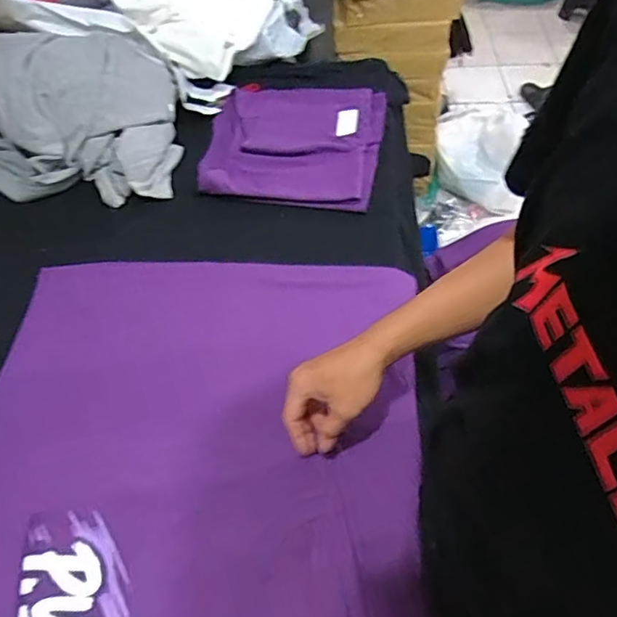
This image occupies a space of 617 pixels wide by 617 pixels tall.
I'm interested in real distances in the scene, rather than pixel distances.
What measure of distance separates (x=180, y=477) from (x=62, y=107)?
58.3cm

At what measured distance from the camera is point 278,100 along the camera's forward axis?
937 mm

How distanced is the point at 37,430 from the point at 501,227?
0.920 m

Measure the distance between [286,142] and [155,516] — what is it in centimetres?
57.9

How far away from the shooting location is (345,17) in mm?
1375

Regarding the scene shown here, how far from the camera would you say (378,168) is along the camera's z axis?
862mm

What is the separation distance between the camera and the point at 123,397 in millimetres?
660

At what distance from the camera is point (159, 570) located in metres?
0.554

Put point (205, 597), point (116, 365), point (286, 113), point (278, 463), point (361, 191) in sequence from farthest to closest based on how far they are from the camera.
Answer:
point (286, 113) → point (361, 191) → point (116, 365) → point (278, 463) → point (205, 597)

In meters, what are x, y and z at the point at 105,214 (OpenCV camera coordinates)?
(-0.308, -0.145, 0.845)

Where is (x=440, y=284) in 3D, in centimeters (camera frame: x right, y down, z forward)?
(13.0, -2.5, 53.5)

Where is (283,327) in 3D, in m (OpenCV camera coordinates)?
(-0.031, 0.023, 0.718)

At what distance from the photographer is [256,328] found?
718 mm

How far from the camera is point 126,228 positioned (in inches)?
32.80

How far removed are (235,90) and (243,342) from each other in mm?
524

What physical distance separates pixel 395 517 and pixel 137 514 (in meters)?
0.266

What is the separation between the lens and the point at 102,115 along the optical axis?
33.69 inches

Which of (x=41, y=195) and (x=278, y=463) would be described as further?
(x=41, y=195)

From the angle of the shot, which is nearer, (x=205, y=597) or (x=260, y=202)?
(x=205, y=597)

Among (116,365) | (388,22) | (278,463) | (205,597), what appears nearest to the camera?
(205,597)

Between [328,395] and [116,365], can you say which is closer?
[328,395]

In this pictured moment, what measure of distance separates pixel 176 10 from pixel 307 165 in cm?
38.2

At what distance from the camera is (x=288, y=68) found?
1021mm
